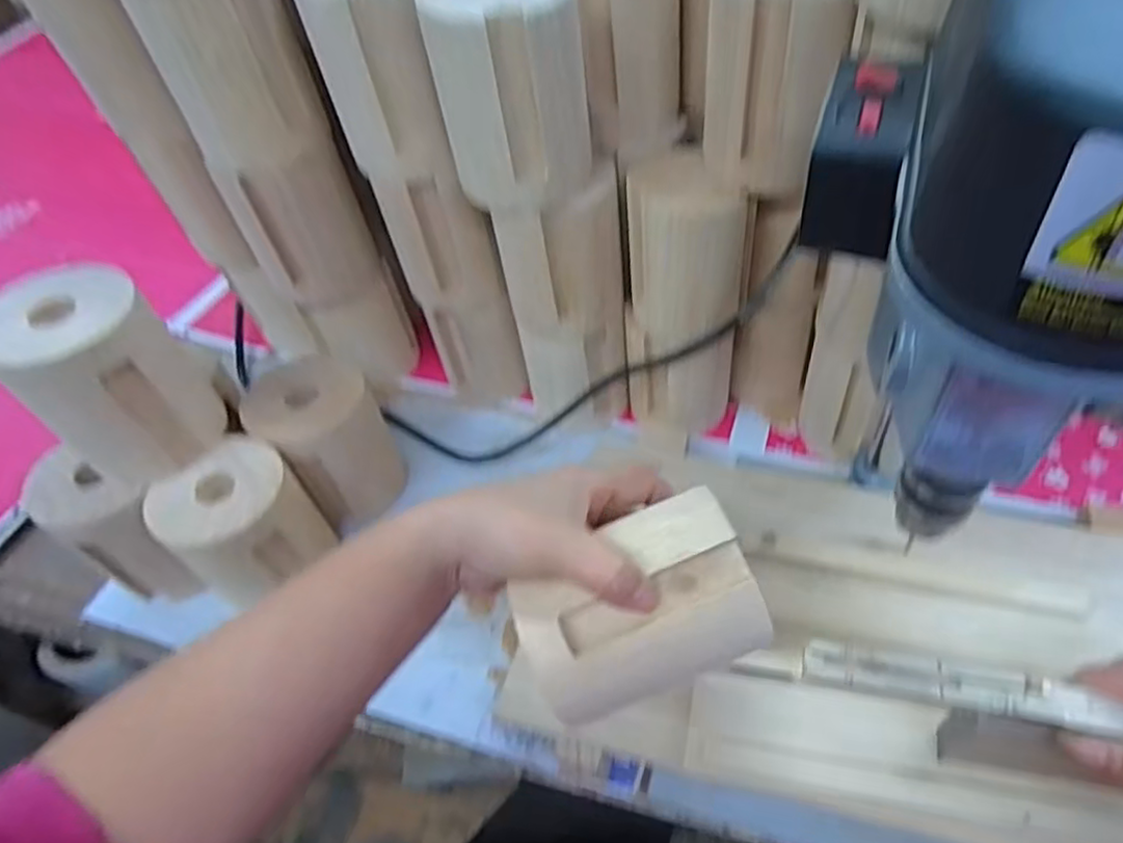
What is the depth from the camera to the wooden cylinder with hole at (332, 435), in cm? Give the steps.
Edge pixels: (266, 370), (390, 508)
Real size across the view ≈ 13.1 cm
Size in the image = √((390 − 266)² + (508 − 370)²) = 186 px
Focal length ≈ 690 px
Depth = focal length × real size ÷ size in the image = 690 × 13.1 ÷ 186 = 48.6 cm
